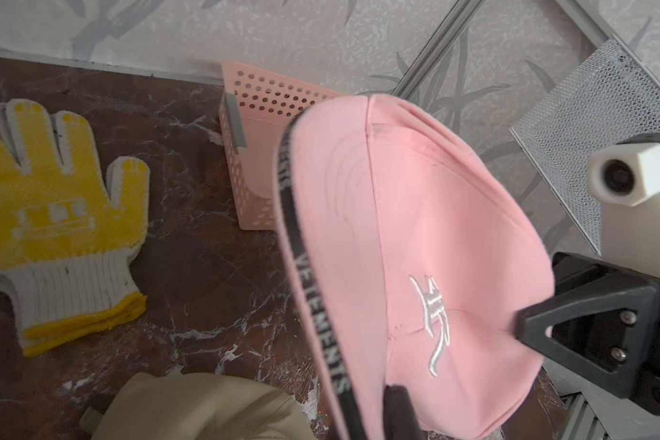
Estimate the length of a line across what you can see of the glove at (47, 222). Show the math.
Physical size: about 23.0 cm
Opposite edges: (5, 105), (88, 333)
Apparent size = sqrt((88 - 5)^2 + (333 - 105)^2) = 243 px
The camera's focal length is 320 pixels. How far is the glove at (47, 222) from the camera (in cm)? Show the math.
Depth = focal length * physical size / apparent size = 320 * 23.0 / 243 = 30.3 cm
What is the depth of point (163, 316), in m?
0.314
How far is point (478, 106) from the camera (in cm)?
70.9
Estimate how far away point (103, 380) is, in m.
0.268
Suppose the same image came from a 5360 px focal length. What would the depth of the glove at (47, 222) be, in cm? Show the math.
Depth = focal length * physical size / apparent size = 5360 * 23.0 / 243 = 507.3 cm
